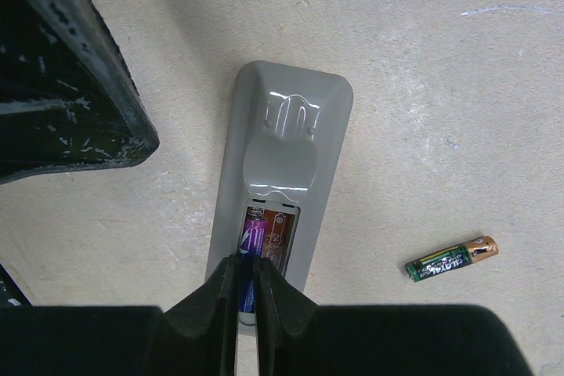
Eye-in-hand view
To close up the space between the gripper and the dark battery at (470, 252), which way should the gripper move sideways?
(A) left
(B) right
(B)
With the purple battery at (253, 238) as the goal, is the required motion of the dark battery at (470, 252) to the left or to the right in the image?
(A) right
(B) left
(B)
